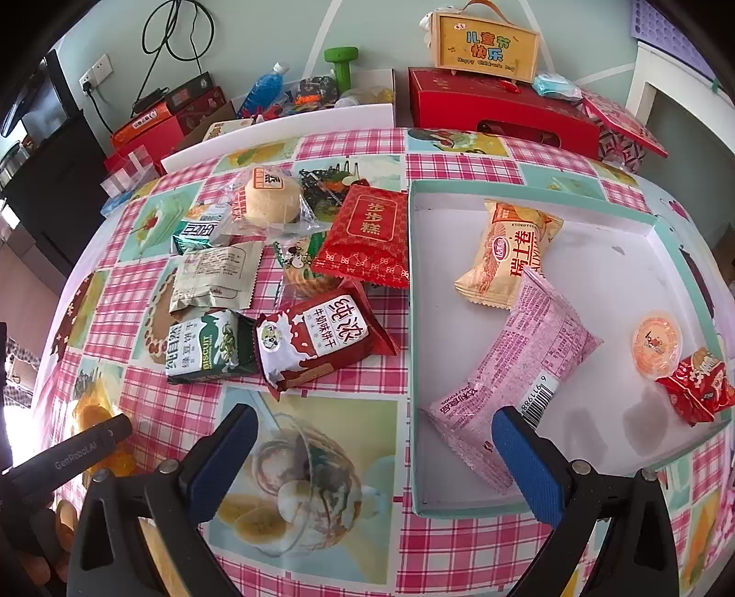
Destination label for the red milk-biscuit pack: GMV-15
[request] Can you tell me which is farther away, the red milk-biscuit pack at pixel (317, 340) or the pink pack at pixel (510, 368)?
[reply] The red milk-biscuit pack is the farther one.
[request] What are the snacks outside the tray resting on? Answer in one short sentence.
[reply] They are resting on a table covered with a colourful patterned tablecloth.
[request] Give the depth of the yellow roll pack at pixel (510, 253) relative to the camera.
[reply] That's 153 millimeters.
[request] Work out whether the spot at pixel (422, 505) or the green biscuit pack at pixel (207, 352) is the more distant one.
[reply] The green biscuit pack at pixel (207, 352), by depth.
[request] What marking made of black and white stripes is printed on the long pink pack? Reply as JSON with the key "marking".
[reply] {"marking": "barcode"}
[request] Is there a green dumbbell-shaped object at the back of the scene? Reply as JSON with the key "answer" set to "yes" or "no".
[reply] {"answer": "yes"}
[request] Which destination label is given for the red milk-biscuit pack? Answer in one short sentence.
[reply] The destination label for the red milk-biscuit pack is GMV-15.
